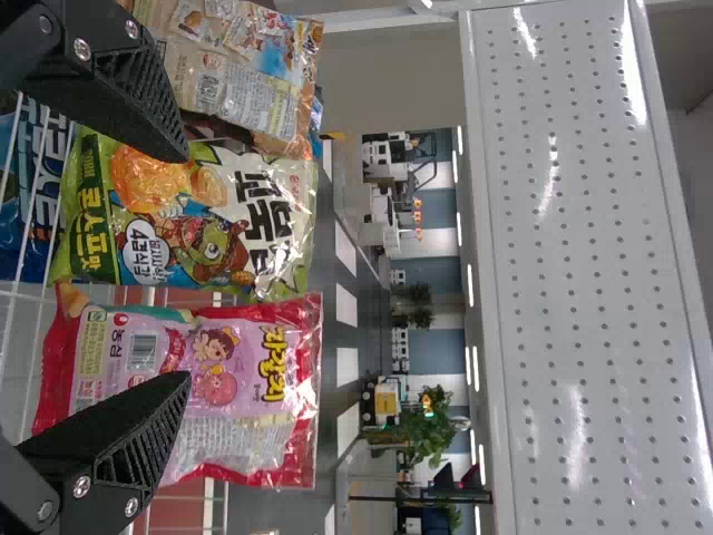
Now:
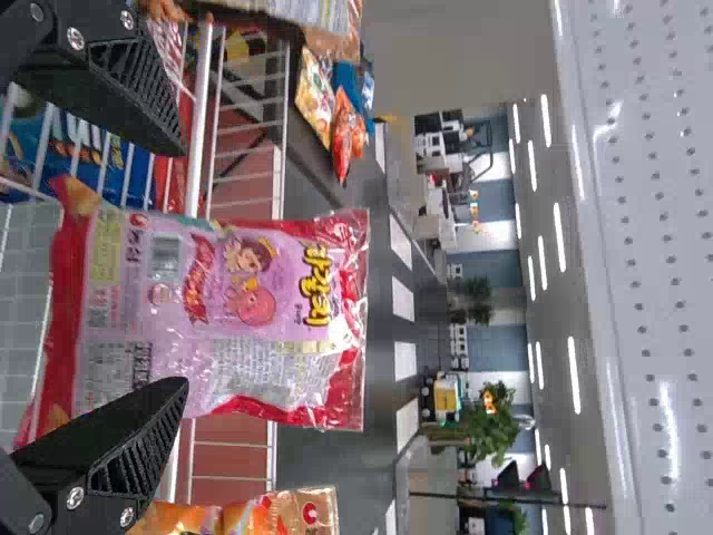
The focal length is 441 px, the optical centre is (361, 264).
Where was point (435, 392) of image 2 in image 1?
[375, 397]
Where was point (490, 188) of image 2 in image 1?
[433, 197]
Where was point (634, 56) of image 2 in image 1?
[534, 176]
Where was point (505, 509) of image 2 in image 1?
[441, 508]
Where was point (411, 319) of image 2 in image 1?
[354, 324]
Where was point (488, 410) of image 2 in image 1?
[427, 413]
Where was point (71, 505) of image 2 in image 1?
on the gripper
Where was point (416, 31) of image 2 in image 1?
[365, 59]
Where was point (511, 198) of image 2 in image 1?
[454, 207]
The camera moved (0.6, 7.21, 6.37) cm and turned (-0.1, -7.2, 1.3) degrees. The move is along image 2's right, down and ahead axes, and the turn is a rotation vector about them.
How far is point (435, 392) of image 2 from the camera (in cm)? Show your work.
Same point in image 1: (375, 397)
Lens distortion: small
Without the rotation = (375, 397) rotated by (0.1, 7.2, -1.3) degrees = (434, 397)
Shift in y = 397 - 392 = 5 px, too small to triangulate
Depth ≈ 712.4 cm
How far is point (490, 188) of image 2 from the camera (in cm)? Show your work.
Same point in image 1: (433, 197)
Lens distortion: small
Without the rotation = (433, 197) rotated by (0.1, 7.2, -1.3) degrees = (490, 192)
Shift in y = 192 - 188 = 4 px, too small to triangulate
Depth ≈ 882.6 cm
